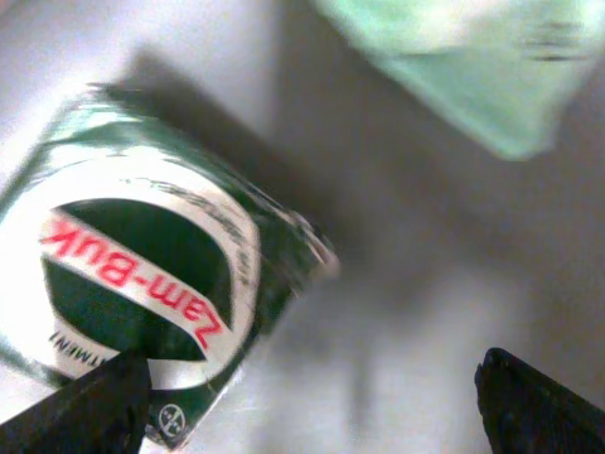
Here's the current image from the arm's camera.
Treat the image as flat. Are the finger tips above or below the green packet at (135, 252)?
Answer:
Below.
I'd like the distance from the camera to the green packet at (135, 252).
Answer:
About 0.087 meters.
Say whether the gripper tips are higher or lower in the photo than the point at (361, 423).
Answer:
Higher.
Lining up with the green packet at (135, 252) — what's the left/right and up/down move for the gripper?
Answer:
Left: 0.036 meters; up: 0.029 meters.
